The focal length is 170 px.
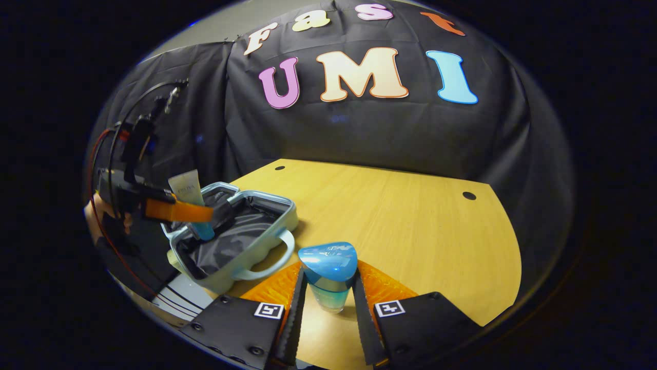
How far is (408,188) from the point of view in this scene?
54.3cm

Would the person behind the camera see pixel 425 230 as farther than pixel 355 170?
No

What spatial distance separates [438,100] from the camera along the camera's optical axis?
1.494 feet

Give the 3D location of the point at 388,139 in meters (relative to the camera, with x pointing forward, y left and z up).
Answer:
(0.641, -0.255, 0.241)

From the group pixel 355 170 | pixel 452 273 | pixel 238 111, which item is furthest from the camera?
pixel 238 111

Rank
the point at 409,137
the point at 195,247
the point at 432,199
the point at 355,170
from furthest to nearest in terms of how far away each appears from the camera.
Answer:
the point at 355,170, the point at 409,137, the point at 432,199, the point at 195,247

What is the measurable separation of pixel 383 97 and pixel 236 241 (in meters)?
0.768

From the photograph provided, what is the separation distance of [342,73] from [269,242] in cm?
77.1

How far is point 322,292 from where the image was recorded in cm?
11.8

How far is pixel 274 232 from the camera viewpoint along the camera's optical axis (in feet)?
1.157

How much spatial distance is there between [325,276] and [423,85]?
754 millimetres

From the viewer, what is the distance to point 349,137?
710mm

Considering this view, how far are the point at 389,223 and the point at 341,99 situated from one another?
0.600 meters

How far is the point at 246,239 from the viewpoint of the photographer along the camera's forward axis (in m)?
0.369

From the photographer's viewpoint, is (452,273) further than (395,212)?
No

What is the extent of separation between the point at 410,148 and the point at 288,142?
2.057 ft

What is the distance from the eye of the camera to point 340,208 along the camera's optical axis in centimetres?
49.4

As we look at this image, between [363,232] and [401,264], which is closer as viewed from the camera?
[401,264]

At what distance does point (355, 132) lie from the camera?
686 mm

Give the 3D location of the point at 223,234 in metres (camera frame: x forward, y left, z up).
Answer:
(0.382, 0.299, -0.145)

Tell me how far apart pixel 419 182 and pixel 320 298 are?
59.2 cm

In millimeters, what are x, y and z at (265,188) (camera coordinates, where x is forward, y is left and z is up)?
(658, 267, 5)

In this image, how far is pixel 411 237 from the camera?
1.141 ft
